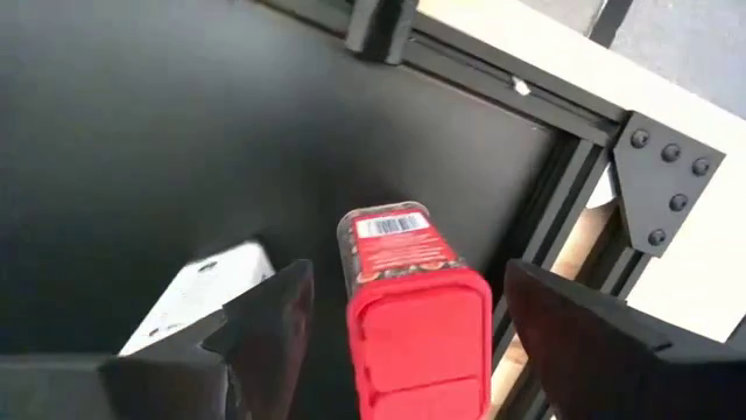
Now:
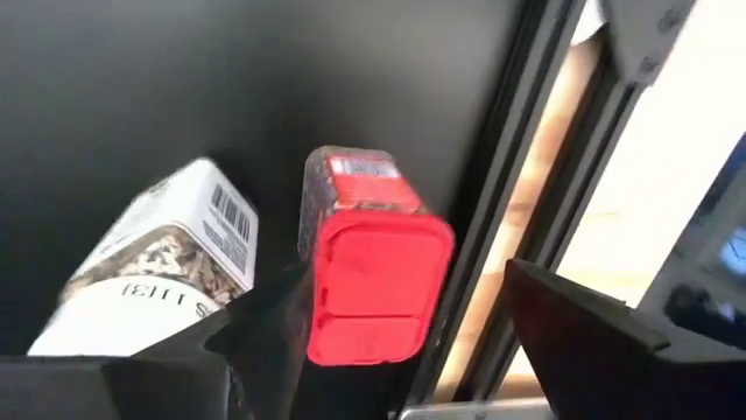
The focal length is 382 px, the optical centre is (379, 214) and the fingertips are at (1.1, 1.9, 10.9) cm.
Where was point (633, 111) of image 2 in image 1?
[641, 274]
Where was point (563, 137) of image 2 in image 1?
[574, 278]
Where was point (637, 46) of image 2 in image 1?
[643, 221]
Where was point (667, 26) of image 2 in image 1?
[675, 209]
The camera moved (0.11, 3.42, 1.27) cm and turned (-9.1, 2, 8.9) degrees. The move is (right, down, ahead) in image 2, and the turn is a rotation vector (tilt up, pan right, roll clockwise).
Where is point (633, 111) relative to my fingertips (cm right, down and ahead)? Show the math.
Same point in image 1: (641, 274)
Lens distortion: small
Without the rotation = (641, 274) rotated by (9.1, -2, -8.9) degrees = (622, 173)
Shift in y = 173 - 111 = 62 px
Pixels from centre = 173 - 214 = -41 px
Depth = (focal length * move down - pixels from centre * move ahead) / shift = (382 * 3.42 - (-41) * 1.27) / 62 = (1306.44 - (-52.07)) / 62 = 1358.51 / 62 = 21.9 cm
Right of the camera: about 14.7 cm
Down from the camera: about -6.0 cm
From the fingertips = (right, down, depth) - fingertips = (14.7, -6.0, 21.9) - (1.1, 1.9, 10.9) = (13.6, -7.9, 11.0) cm
Would closing now pinch that exact spot? no
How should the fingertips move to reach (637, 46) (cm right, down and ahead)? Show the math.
Same point in image 1: (643, 221)
Lens distortion: small
Without the rotation = (643, 221) rotated by (9.1, -2, -8.9) degrees = (622, 121)
Shift in y = 121 - 46 = 75 px
Pixels from centre = 121 - 214 = -93 px
Depth = (focal length * move down - pixels from centre * move ahead) / shift = (382 * 3.42 - (-93) * 1.27) / 75 = (1306.44 - (-118.11)) / 75 = 1424.55 / 75 = 19.0 cm
Right of the camera: about 12.9 cm
Down from the camera: about -8.6 cm
From the fingertips = (right, down, depth) - fingertips = (12.9, -8.6, 19.0) - (1.1, 1.9, 10.9) = (11.8, -10.5, 8.1) cm
Would closing now pinch that exact spot? no
